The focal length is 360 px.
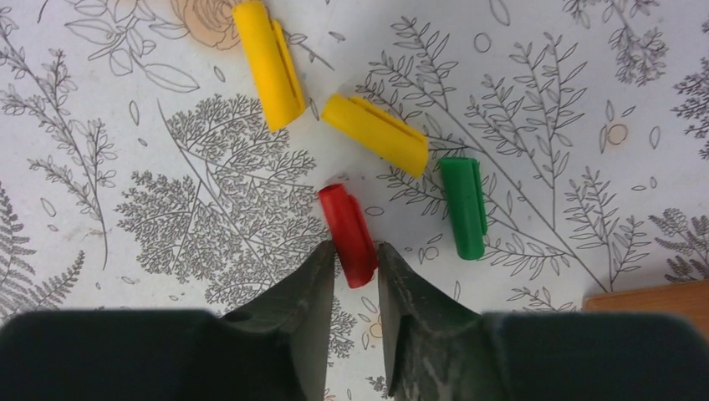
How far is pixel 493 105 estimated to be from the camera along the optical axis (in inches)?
5.22

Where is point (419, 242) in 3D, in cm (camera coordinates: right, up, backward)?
(2.6, -1.6, -15.1)

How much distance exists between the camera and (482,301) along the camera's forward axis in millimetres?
159

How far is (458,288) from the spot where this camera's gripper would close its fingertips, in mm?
49

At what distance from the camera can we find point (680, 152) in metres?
0.136

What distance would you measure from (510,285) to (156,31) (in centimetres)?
17.0

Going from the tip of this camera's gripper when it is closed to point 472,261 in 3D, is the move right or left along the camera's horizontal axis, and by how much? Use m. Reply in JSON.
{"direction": "right", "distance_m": 0.050}

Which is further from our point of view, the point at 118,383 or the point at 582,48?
the point at 582,48

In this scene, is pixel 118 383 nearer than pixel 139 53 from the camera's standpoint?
Yes

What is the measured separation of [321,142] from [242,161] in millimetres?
32

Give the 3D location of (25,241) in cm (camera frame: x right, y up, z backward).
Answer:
(-14.5, -1.6, -15.6)

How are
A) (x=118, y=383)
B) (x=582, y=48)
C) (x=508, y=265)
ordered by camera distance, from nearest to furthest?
(x=118, y=383) → (x=582, y=48) → (x=508, y=265)

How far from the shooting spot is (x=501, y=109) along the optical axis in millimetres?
133

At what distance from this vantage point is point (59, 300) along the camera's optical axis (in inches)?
6.52

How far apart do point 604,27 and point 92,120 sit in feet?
0.623

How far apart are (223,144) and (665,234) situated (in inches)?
7.15

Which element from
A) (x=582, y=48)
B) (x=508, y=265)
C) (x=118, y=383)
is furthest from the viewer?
(x=508, y=265)

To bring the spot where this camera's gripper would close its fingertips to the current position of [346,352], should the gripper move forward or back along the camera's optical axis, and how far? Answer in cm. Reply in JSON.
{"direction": "forward", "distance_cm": 2.1}

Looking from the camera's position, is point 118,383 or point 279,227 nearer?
point 118,383

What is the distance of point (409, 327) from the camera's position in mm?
69

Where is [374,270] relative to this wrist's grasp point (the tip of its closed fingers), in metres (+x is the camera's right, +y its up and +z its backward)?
(0.008, -0.011, -0.005)

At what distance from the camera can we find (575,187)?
141mm

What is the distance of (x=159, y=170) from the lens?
144 millimetres

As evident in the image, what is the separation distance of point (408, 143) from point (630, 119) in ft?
0.275

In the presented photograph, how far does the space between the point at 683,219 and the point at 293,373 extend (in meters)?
0.164

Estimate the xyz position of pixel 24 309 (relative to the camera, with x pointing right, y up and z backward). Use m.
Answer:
(-0.156, -0.049, -0.168)

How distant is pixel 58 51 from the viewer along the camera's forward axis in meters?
0.131
